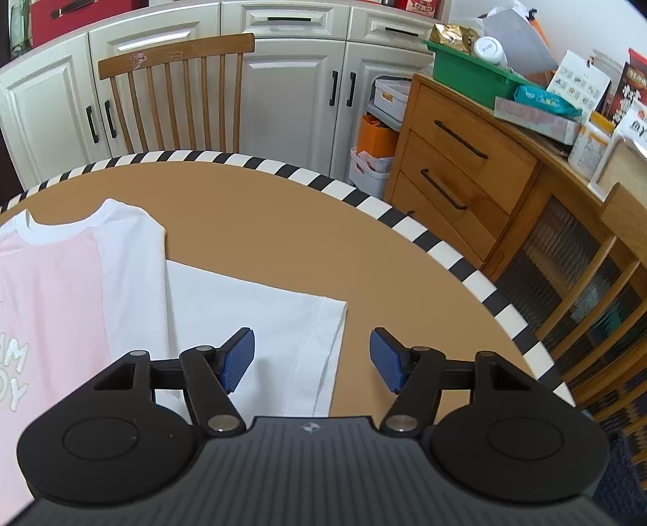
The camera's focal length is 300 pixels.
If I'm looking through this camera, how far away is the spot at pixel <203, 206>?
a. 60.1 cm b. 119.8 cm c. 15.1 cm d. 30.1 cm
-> d
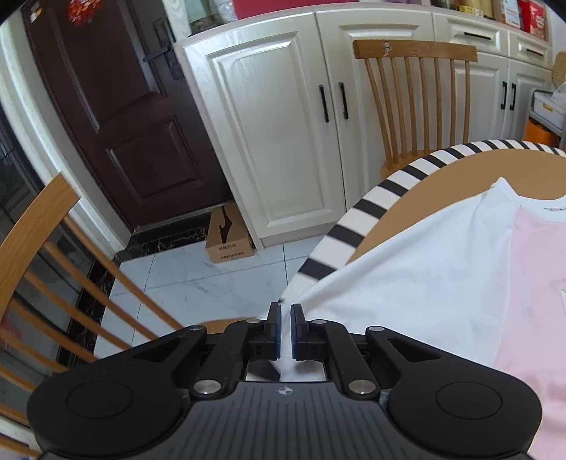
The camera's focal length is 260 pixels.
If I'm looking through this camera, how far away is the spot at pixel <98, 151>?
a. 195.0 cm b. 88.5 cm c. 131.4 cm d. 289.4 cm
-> c
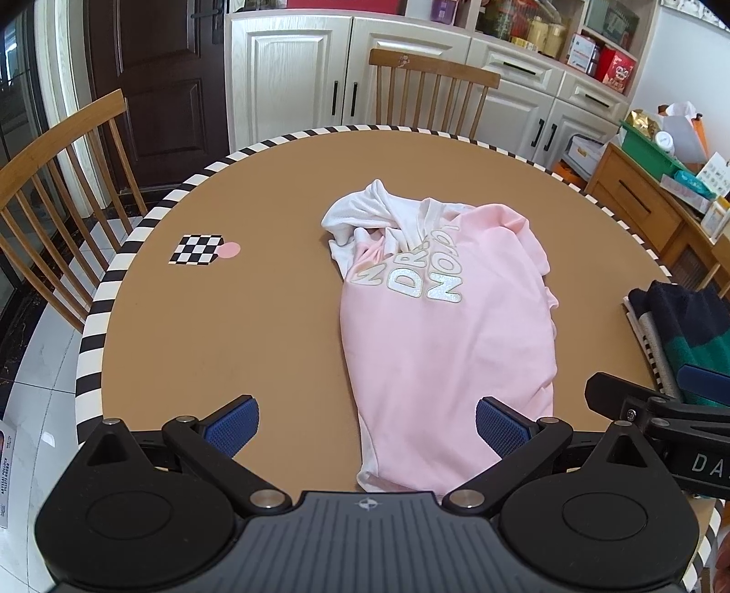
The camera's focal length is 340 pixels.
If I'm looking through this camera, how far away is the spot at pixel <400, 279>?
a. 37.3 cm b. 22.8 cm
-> a
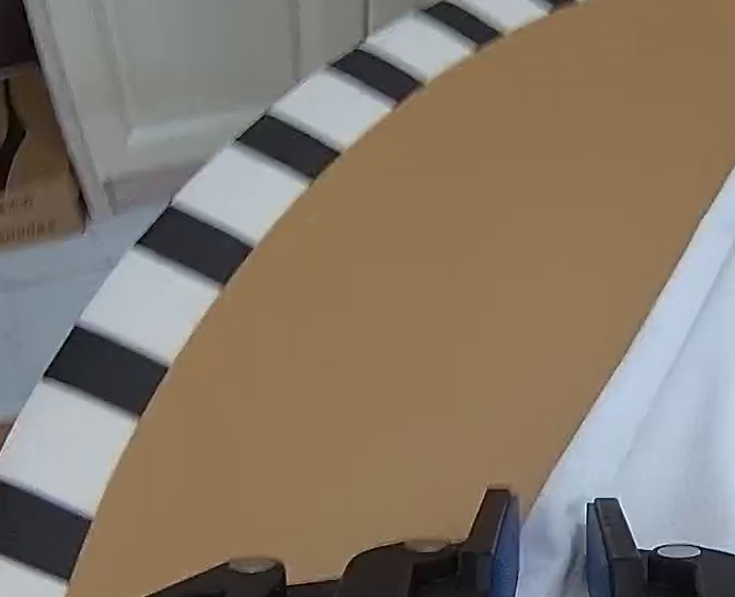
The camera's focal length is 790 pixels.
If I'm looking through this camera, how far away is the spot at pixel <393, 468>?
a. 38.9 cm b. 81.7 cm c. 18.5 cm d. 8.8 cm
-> c
